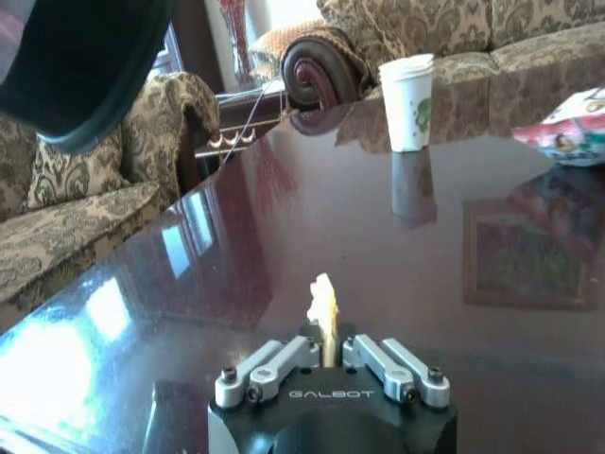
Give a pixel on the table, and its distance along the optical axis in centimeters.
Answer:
[237,285], 28.8 centimeters

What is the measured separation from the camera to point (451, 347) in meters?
0.183

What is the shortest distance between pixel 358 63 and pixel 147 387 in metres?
1.337

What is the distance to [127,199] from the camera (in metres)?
0.891

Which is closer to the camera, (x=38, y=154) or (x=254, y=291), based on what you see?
(x=254, y=291)

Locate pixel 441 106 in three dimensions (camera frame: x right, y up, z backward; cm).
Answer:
(29.6, 20.1, -65.5)

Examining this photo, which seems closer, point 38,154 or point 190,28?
point 38,154

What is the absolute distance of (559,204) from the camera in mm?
274

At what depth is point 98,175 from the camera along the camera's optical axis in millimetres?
1003

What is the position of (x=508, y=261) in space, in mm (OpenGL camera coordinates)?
(154, -17, -230)

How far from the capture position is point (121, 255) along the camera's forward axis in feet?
1.316

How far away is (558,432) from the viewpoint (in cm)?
13.6

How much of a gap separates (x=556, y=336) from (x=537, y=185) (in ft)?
0.601

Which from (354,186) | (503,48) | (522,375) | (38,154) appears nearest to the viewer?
(522,375)

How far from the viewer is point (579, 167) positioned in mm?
318

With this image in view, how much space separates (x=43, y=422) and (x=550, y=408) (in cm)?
30.9

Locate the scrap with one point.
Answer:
(321, 301)

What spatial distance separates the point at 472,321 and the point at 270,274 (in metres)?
0.169

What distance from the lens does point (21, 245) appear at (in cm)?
73.9
